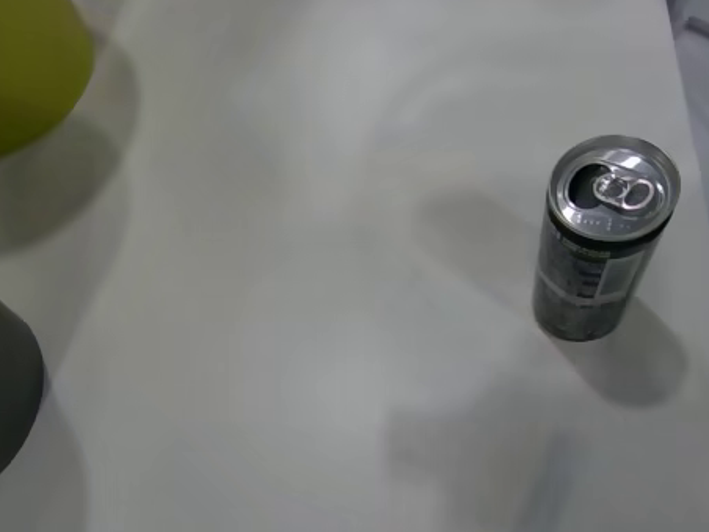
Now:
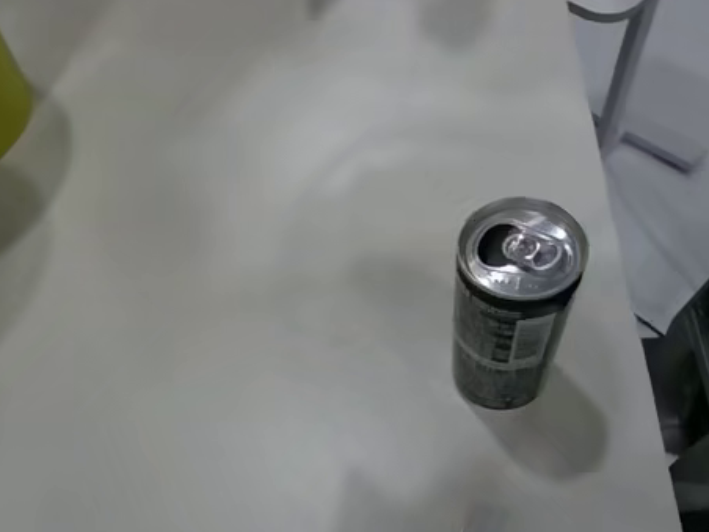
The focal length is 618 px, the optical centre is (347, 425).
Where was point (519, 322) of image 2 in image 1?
[609, 261]
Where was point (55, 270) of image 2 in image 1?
[138, 222]
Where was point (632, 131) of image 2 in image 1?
[697, 15]
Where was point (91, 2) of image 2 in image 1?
out of view
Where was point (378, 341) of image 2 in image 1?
[457, 278]
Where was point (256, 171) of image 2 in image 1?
[324, 109]
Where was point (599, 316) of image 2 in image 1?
[678, 244]
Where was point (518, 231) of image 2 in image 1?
[610, 171]
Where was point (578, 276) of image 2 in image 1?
[668, 215]
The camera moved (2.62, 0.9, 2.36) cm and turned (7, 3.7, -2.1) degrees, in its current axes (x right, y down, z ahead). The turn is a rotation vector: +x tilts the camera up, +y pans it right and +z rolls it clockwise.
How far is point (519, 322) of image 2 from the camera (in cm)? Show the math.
Same point in image 1: (609, 261)
Lens distortion: small
Corrected for the turn = (609, 261) rotated by (-7, -3.7, 2.1) degrees = (562, 351)
Shift in x = 562 - 519 = 43 px
Pixels from centre = 562 - 347 = 215 px
Depth = (focal length * move right - pixels from centre * move ahead) / shift = (618 * 2.62 - 215 * 2.36) / 43 = (1619.16 - 507.4) / 43 = 1111.76 / 43 = 25.9 cm
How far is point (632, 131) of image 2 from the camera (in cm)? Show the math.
Same point in image 1: (697, 15)
Lens distortion: small
Corrected for the turn = (697, 15) rotated by (-7, -3.7, 2.1) degrees = (637, 138)
Shift in y = 138 - 131 = 7 px, too small to triangulate
Depth: about 141.9 cm
